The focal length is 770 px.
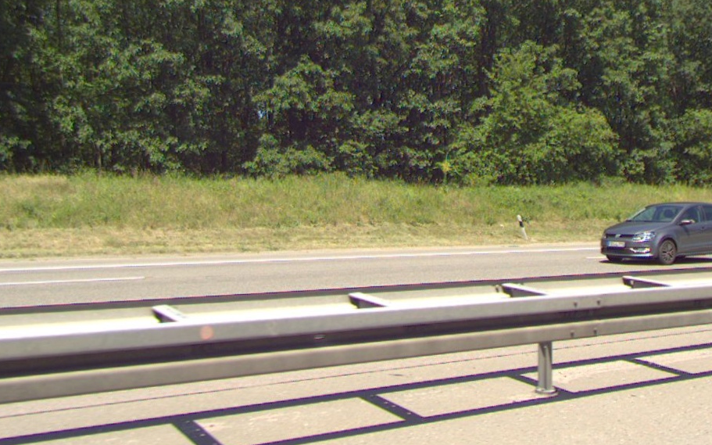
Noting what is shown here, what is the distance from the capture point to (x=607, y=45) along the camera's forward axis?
51311 millimetres

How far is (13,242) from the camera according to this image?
2166 cm

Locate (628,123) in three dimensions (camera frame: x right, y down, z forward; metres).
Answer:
(19.32, -6.78, 54.58)

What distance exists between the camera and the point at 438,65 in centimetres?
4556

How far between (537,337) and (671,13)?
59.6m

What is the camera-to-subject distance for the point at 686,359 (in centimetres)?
665

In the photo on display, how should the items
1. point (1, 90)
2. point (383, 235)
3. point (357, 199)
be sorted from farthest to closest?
1. point (1, 90)
2. point (357, 199)
3. point (383, 235)

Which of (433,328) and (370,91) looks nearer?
(433,328)

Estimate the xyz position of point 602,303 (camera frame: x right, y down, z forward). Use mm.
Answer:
(1727, 537, 5484)

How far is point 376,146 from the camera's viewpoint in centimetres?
4248

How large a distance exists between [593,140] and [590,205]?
16092mm

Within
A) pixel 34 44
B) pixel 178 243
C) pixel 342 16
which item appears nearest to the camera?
pixel 178 243

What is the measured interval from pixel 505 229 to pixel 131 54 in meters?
20.2

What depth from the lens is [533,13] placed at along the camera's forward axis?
50439mm

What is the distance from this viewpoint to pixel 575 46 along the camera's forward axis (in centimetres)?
5152

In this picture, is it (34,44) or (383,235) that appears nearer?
(383,235)

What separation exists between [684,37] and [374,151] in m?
36.6

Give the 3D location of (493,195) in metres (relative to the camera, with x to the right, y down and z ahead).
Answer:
(5.99, -1.15, 33.70)

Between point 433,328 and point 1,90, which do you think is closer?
point 433,328

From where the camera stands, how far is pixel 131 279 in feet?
42.7

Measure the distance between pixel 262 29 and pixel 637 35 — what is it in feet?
93.6

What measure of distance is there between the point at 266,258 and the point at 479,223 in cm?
1470

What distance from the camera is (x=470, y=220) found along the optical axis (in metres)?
31.2
